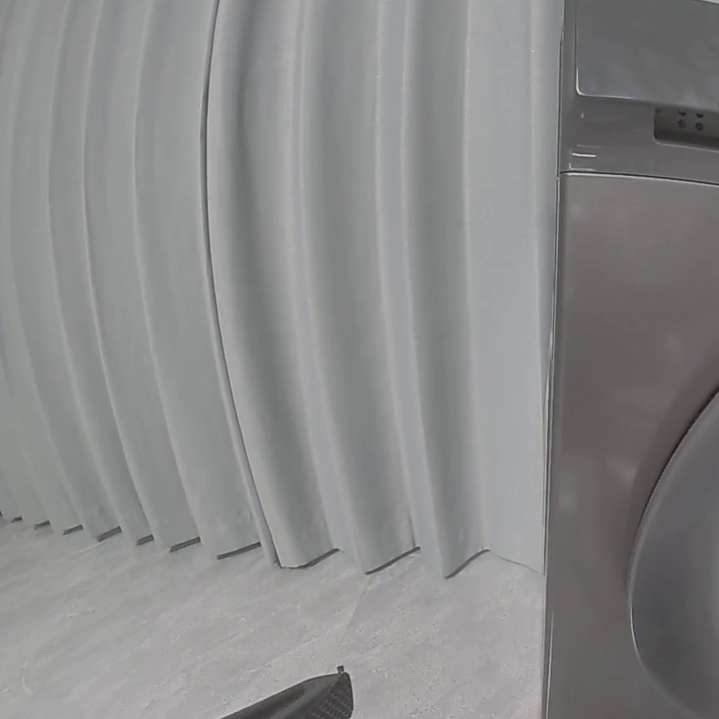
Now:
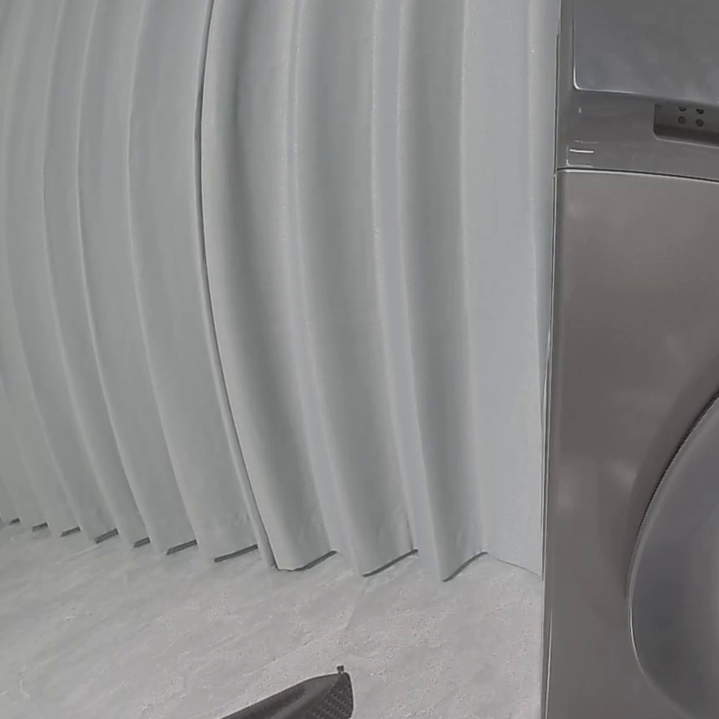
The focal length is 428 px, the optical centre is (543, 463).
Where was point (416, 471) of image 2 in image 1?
[418, 469]
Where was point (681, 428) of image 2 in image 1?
[680, 426]
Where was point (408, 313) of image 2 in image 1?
[412, 313]
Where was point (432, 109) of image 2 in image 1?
[436, 110]
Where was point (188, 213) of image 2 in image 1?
[193, 212]
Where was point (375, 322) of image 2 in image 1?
[379, 321]
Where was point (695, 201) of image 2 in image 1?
[694, 204]
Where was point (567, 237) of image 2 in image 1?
[569, 239]
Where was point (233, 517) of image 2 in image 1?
[236, 514]
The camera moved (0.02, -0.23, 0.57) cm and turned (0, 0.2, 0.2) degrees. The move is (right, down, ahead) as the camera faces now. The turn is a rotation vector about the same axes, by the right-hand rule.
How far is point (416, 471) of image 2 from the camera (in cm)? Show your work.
Same point in image 1: (418, 469)
Lens distortion: small
With the camera's turn undone = (418, 469) rotated by (0, -0.2, -0.2) degrees = (416, 469)
Parallax in y = 469 − 471 = -2 px, too small to triangulate
Depth by eye ≈ 84.0 cm
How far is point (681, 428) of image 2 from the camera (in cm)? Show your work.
Same point in image 1: (680, 426)
Lens distortion: small
With the camera's turn undone = (680, 426) rotated by (0, -0.2, -0.2) degrees = (678, 426)
Parallax in x = 678 − 681 = -3 px, too small to triangulate
Depth by eye ≈ 27.2 cm
